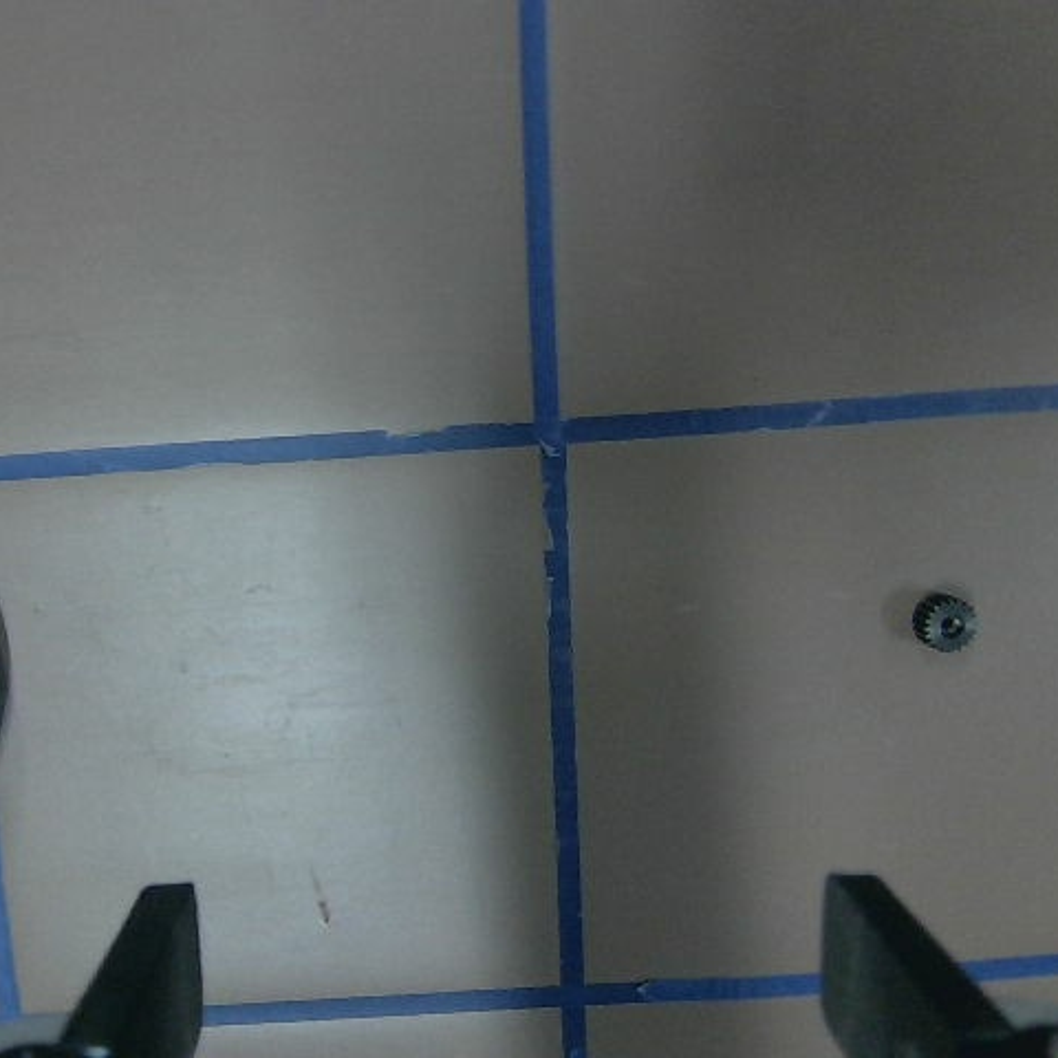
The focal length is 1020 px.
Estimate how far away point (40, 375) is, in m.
0.396
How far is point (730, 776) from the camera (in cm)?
41.9
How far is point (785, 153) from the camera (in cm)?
38.0
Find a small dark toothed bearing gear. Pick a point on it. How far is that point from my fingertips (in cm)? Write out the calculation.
Where the fingertips would meet: pixel (504, 899), depth ≈ 16.0 cm
Small dark toothed bearing gear: pixel (944, 618), depth ≈ 40.1 cm
Forward = object depth - fingertip depth = 40.1 - 16.0 = 24.1 cm
Right of the fingertips ≈ 19.2 cm
Down from the fingertips ≈ -2.4 cm
Total distance = √(forward² + right² + down²) = √(24.1² + 19.2² + (-2.4)²) = 30.9 cm
